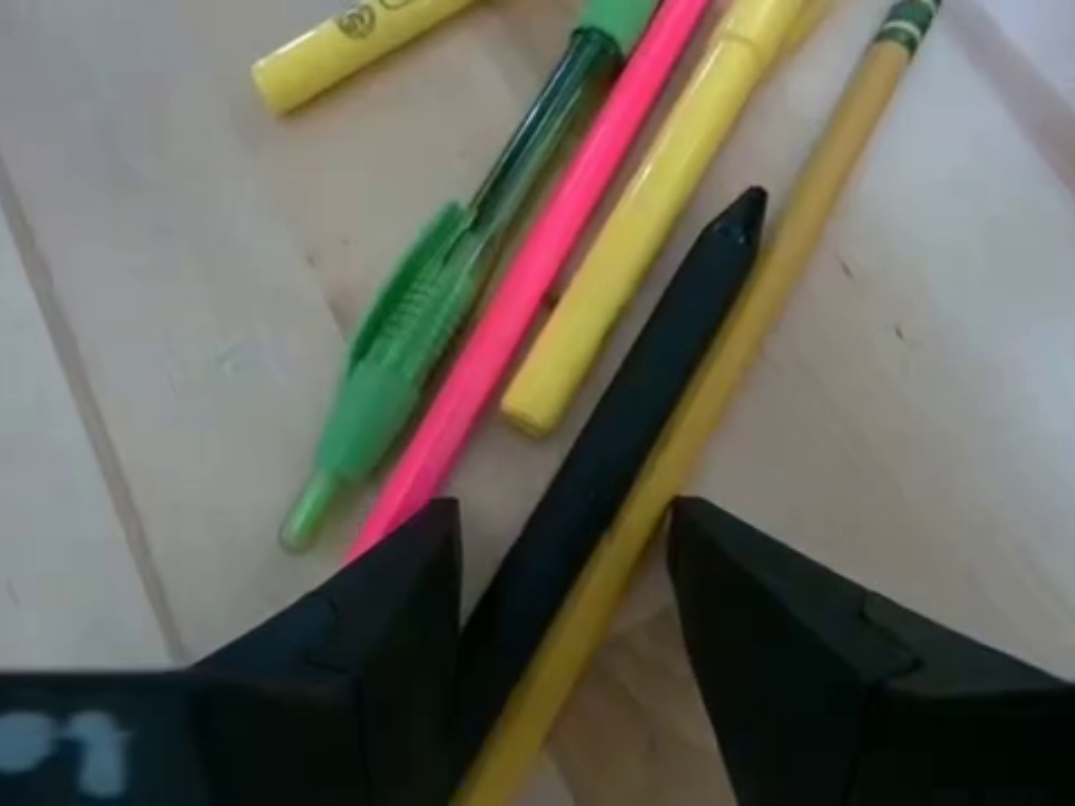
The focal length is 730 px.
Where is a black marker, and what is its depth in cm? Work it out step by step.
Location: (648, 392)
Edge pixels: (456, 712), (763, 193)
Size in the image = √((763 - 456)² + (712 - 193)²) = 603 px
Physical size ≈ 8.3 cm
Depth = focal length · physical size / size in the image = 730 · 8.3 / 603 = 10.0 cm
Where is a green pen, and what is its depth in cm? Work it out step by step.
Location: (435, 303)
Edge pixels: (416, 241), (487, 283)
Size in the image = √((487 - 416)² + (283 - 241)²) = 82 px
Physical size ≈ 1.2 cm
Depth = focal length · physical size / size in the image = 730 · 1.2 / 82 = 10.7 cm
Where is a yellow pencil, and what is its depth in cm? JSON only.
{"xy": [769, 292], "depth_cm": 10.2}
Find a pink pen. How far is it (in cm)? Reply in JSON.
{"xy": [536, 283], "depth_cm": 10.3}
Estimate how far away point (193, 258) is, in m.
0.106
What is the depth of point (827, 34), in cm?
11.4
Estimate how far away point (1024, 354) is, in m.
0.102
